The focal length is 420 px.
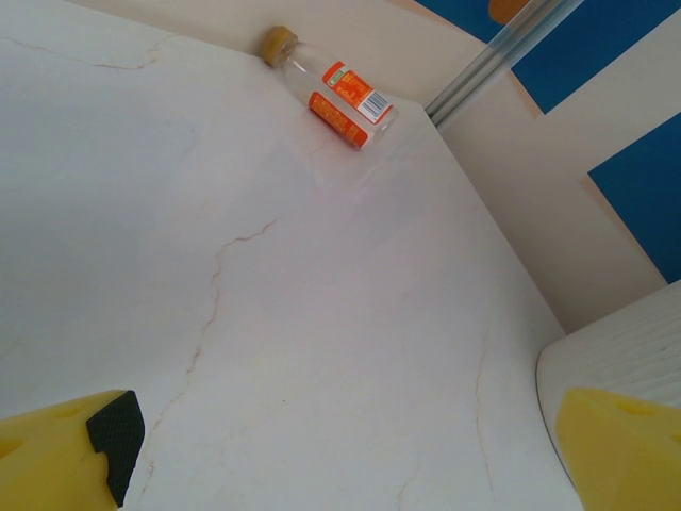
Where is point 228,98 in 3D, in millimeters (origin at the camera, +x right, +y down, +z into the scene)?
(-106, -146, 390)

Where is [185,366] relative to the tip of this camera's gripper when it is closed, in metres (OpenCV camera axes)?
(-0.090, 0.029, 0.144)

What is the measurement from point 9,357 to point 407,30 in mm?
542

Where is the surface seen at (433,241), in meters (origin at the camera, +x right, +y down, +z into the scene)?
(0.108, -0.016, 0.489)

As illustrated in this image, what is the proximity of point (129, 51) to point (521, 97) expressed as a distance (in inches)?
22.37

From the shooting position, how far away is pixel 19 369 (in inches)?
7.49

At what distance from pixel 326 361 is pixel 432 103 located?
57.3 centimetres

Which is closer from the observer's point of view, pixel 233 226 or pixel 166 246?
pixel 166 246

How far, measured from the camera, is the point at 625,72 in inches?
22.26

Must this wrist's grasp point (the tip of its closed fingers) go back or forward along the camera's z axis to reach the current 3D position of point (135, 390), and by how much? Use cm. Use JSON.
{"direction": "forward", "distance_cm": 12.2}

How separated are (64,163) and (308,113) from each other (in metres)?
0.268

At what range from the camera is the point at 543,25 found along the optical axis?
618mm

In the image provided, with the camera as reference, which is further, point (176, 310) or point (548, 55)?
point (548, 55)

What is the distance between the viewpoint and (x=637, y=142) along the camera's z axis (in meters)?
0.563

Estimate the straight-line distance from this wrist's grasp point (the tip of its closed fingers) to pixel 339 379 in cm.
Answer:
21.4

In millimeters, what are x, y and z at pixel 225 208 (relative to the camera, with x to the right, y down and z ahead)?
(-88, -36, 319)

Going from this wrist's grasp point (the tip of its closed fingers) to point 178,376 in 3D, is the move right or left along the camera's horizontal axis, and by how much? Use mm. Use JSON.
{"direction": "left", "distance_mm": 92}

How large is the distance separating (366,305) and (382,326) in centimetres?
2.3

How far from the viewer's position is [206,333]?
0.256 metres

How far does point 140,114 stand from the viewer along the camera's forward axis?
0.315 m

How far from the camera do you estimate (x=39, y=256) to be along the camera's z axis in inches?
8.69

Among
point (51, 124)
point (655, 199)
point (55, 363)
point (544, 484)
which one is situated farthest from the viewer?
point (655, 199)

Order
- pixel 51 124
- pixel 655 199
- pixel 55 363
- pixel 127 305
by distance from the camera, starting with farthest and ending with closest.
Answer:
1. pixel 655 199
2. pixel 51 124
3. pixel 127 305
4. pixel 55 363

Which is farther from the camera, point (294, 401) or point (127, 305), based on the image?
point (294, 401)

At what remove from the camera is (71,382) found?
200 millimetres

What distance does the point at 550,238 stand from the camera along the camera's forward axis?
25.71 inches

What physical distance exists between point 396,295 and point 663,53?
1.617 ft
